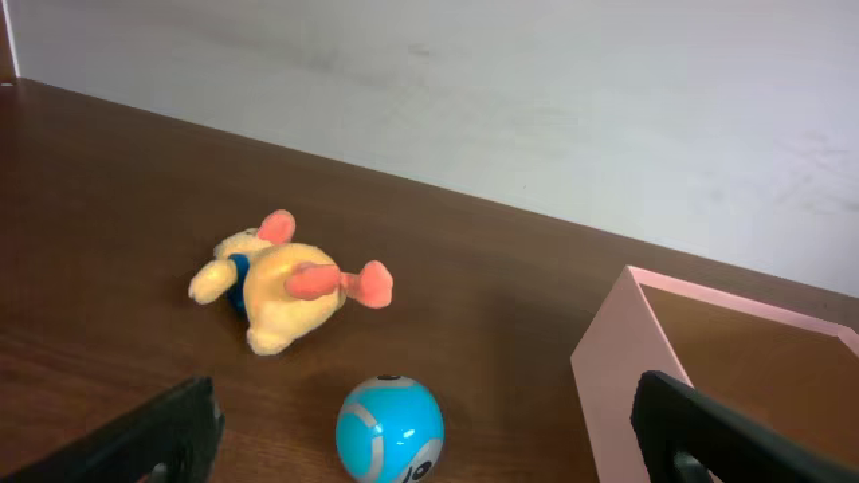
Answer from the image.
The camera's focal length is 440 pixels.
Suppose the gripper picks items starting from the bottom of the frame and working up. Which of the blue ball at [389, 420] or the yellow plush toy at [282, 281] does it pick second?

The yellow plush toy.

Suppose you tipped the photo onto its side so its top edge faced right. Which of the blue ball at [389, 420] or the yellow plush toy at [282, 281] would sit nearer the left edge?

The blue ball.

